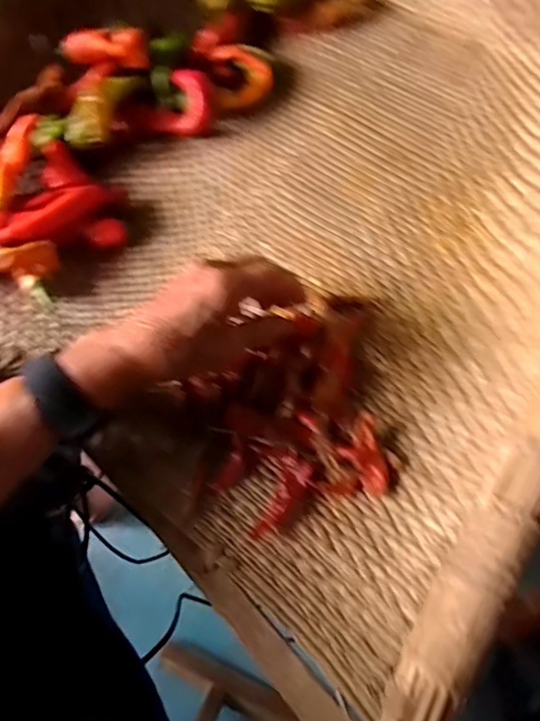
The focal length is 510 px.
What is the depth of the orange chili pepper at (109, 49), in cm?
45.9
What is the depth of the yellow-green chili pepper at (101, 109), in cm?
47.0
